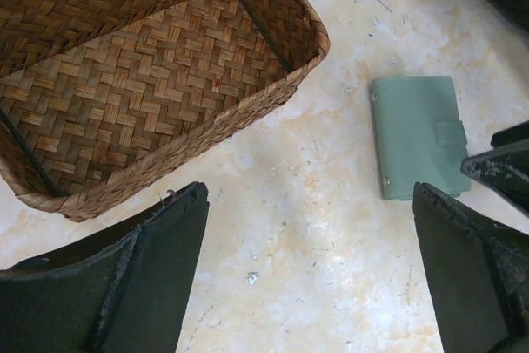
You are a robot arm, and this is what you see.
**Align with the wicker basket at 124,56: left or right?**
left

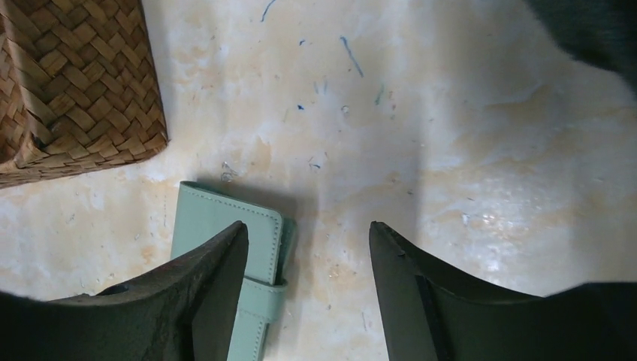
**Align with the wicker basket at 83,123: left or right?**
left

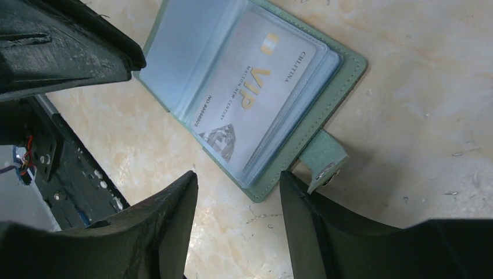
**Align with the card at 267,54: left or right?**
right

